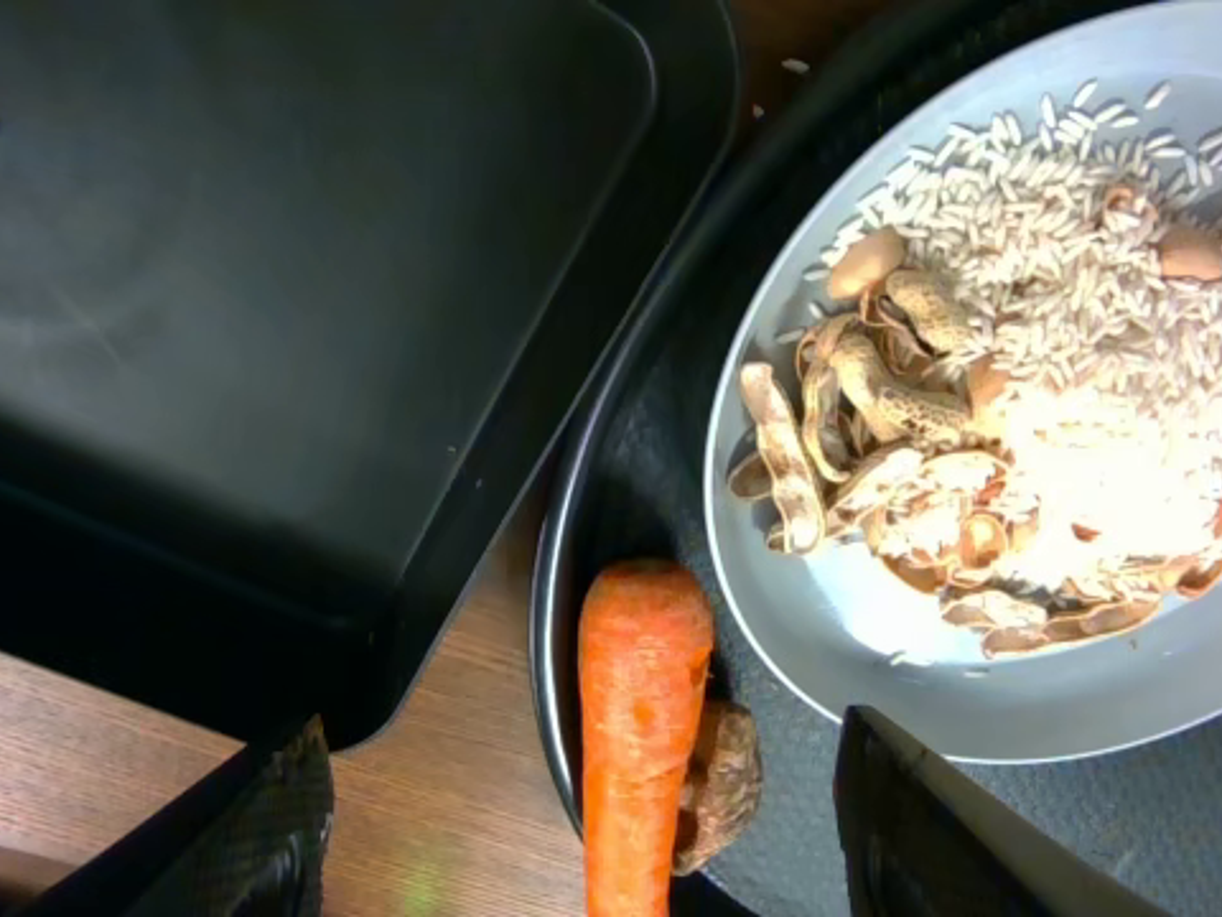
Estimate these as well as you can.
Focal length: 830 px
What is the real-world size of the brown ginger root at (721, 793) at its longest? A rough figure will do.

46mm

